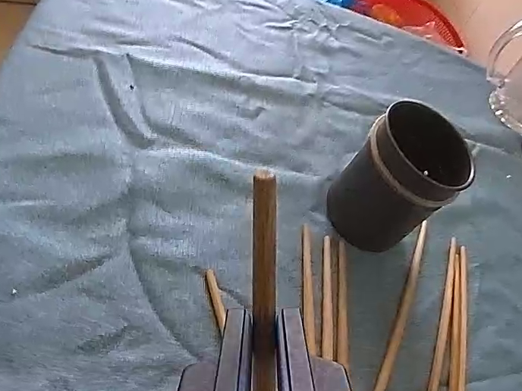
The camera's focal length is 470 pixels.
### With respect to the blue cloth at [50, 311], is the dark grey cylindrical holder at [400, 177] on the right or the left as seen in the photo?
right

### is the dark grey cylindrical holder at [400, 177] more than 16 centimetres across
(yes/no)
No.

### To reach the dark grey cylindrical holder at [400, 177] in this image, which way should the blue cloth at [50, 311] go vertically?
up

